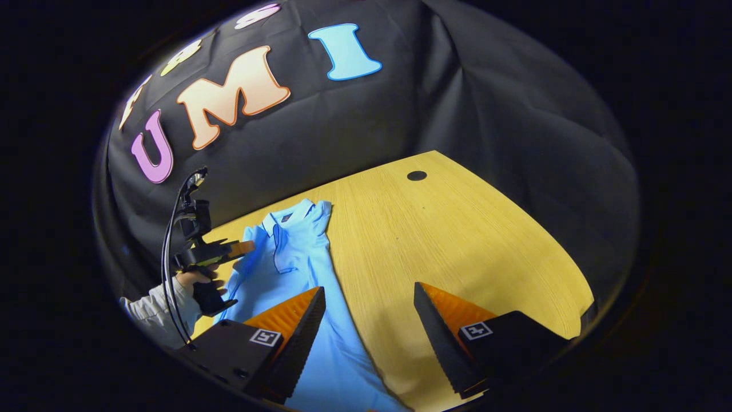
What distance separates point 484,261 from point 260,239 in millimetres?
497

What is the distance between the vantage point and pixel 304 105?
0.41 metres

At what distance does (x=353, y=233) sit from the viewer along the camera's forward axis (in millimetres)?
368

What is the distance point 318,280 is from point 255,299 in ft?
0.50

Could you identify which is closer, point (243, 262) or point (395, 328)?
point (395, 328)

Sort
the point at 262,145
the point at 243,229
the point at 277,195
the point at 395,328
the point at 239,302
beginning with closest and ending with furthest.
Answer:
the point at 395,328
the point at 239,302
the point at 262,145
the point at 243,229
the point at 277,195

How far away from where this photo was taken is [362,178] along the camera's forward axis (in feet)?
1.80

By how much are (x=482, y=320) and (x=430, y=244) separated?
22.9cm

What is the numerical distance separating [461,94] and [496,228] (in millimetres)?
580

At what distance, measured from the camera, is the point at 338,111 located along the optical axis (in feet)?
1.48

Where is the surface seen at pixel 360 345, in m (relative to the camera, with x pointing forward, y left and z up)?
(0.178, 0.008, -0.203)

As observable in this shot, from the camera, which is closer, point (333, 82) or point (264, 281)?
point (264, 281)

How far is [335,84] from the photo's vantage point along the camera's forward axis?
39.7 centimetres

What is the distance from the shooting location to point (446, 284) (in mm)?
228

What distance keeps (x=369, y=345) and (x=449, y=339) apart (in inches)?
7.06

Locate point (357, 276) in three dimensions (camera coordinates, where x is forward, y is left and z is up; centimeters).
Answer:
(28.2, 1.5, -12.2)

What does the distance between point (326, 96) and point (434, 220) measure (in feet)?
1.52

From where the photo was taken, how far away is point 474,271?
0.23 metres

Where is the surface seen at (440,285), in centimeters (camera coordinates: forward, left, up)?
(23.0, -10.8, -12.3)

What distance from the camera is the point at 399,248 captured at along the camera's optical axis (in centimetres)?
30.7

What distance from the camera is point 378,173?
54.8 centimetres

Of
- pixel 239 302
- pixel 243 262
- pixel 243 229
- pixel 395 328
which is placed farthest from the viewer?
pixel 243 229

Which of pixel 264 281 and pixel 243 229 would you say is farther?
pixel 243 229
